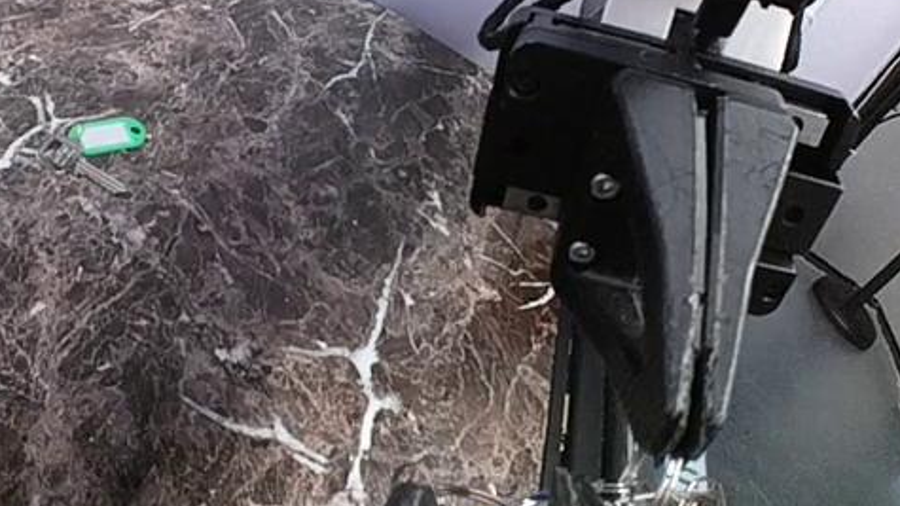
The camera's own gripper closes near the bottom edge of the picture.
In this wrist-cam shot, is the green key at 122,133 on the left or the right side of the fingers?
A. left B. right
A

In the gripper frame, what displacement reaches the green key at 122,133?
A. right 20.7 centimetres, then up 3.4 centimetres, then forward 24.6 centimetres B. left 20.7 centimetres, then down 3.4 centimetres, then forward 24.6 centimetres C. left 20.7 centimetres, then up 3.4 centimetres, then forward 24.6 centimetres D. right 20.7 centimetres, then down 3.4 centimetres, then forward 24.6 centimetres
B

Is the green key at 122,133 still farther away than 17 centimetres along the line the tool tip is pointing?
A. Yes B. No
A

